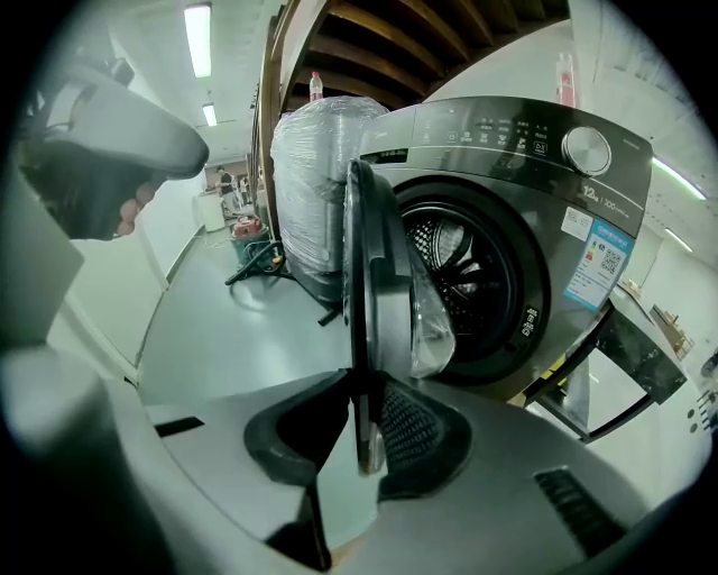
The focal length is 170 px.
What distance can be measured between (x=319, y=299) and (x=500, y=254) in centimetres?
92.4

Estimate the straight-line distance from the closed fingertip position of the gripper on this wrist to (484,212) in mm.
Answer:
290

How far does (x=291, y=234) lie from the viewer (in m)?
0.94

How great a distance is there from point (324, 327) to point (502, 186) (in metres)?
0.89

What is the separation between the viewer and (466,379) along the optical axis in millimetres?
352

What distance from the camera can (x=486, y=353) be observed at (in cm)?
29.8

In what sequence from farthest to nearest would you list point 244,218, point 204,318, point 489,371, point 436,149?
point 244,218 → point 204,318 → point 489,371 → point 436,149

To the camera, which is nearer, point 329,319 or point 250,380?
point 250,380

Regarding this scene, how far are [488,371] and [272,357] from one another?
851 mm

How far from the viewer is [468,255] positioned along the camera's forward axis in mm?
660

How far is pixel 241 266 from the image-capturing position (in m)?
1.22

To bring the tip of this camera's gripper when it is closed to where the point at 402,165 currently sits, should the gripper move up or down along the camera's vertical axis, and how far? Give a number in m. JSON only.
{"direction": "up", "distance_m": 0.310}

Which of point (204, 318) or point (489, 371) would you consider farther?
point (204, 318)

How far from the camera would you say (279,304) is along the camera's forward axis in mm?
1034

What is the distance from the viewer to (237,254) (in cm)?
120.1

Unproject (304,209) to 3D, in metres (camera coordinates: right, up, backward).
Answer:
(-0.276, 0.393, -0.759)

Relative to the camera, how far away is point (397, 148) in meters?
0.29

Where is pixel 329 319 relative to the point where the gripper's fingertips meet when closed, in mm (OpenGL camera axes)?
(-173, -112, -828)

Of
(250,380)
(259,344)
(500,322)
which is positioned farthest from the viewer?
(259,344)

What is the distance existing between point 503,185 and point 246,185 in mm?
4950

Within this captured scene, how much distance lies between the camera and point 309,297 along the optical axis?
1.10 m

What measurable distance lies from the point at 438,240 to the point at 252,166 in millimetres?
3030

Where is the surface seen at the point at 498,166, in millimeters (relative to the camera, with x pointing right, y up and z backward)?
(196, 176, -170)

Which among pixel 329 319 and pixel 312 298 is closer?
pixel 329 319

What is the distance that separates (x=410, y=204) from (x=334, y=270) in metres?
0.60

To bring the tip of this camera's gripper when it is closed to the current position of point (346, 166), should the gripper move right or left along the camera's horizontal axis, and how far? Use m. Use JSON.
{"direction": "left", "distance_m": 0.059}

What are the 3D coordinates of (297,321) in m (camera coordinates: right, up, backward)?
(-0.363, -0.181, -0.928)
